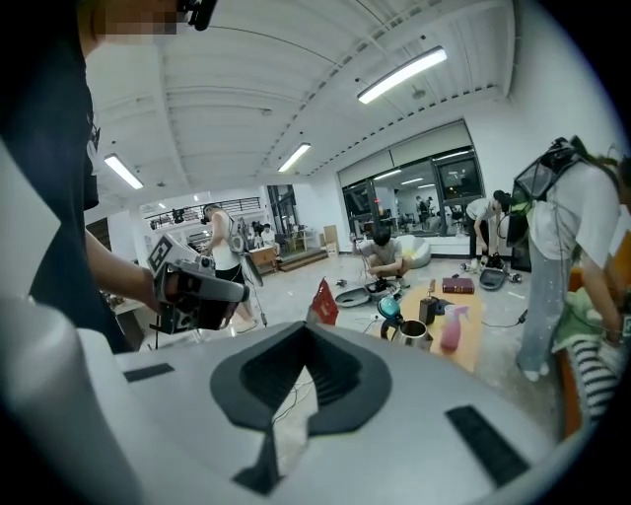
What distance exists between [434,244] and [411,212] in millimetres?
1150

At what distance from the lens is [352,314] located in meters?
1.636

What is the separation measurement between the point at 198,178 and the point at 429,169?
204.81 inches

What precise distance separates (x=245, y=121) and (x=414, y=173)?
138.81 inches

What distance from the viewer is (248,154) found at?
8.806ft

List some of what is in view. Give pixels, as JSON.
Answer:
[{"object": "tea bag", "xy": [323, 302]}, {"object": "teapot", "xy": [408, 334]}]

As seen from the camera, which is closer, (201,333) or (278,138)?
(201,333)

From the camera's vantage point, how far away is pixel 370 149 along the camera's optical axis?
3.016 meters

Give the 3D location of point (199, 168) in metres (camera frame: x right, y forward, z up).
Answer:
(-2.341, 2.490, 1.774)

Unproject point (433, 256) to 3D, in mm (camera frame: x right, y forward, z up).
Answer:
(2574, 2585, -113)

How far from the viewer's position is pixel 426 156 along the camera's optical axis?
2.279 meters

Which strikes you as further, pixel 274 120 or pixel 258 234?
pixel 258 234

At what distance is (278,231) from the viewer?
5.798m

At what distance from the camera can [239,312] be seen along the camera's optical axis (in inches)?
66.58

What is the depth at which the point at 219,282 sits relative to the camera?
0.555 feet

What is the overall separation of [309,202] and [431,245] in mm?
3980

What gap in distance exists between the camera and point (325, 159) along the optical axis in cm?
377.0

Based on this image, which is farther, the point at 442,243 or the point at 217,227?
the point at 442,243
